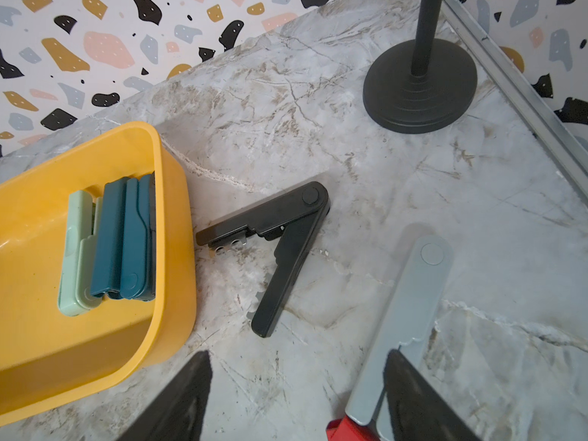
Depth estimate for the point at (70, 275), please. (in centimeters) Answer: 28.3 cm, roughly.
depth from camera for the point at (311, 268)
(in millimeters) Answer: About 249 mm.
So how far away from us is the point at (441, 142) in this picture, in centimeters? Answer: That's 25.6 cm.
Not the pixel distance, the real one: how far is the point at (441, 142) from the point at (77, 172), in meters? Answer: My estimate is 0.423 m.
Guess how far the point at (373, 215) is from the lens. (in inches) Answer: The depth is 9.8 in.
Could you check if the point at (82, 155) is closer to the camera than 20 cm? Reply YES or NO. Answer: NO
